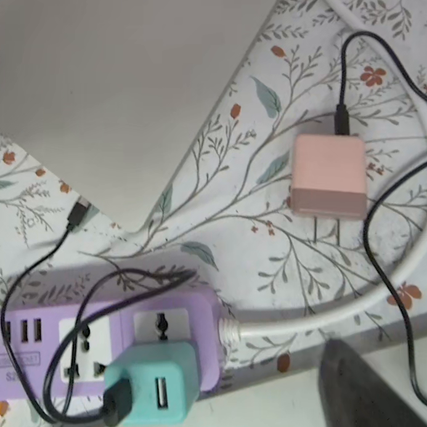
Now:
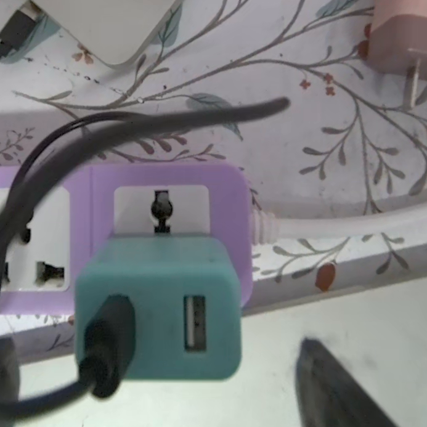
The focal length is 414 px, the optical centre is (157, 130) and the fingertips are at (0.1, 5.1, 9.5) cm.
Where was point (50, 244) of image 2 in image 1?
[100, 351]
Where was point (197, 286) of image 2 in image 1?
[163, 372]
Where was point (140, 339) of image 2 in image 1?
[134, 402]
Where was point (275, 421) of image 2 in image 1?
out of view
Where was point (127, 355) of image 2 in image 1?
[124, 409]
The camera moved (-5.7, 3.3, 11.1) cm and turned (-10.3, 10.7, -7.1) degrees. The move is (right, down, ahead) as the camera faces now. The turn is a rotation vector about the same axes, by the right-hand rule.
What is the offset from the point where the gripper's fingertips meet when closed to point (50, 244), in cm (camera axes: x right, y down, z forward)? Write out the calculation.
In image 1: (100, 351)
Lens distortion: small
Without the rotation = (100, 351) rotated by (10.3, -10.7, 7.1) degrees = (3, 258)
Parallax in x = 3 - 50 = -47 px
Pixels from centre = 3 - 157 = -154 px
Depth = (focal length * move right - pixels from centre * move ahead) / parallax = (414 * (-5.7) - (-154) * 11.1) / (-47) = (-2359.8 - (-1709.4)) / (-47) = -650.4 / (-47) = 13.8 cm
Right of the camera: about -3.6 cm
Down from the camera: about 3.5 cm
Offset = (right, down, depth) - fingertips = (-3.6, 3.5, 13.8) - (0.1, 5.1, 9.5) = (-3.7, -1.6, 4.3) cm
If I closed now, would that point be between the fingertips? no
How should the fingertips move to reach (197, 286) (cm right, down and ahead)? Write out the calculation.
In image 1: (163, 372)
Lens distortion: small
Without the rotation = (163, 372) rotated by (10.3, -10.7, 7.1) degrees = (64, 279)
Parallax in x = 64 - 197 = -133 px
Pixels from centre = 64 - 157 = -93 px
Depth = (focal length * move right - pixels from centre * move ahead) / parallax = (414 * (-5.7) - (-93) * 11.1) / (-133) = (-2359.8 - (-1032.3)) / (-133) = -1327.5 / (-133) = 10.0 cm
Right of the camera: about 1.0 cm
Down from the camera: about 3.5 cm
Offset = (right, down, depth) - fingertips = (1.0, 3.5, 10.0) - (0.1, 5.1, 9.5) = (0.9, -1.6, 0.5) cm
If I closed now, would that point be between the fingertips? maybe
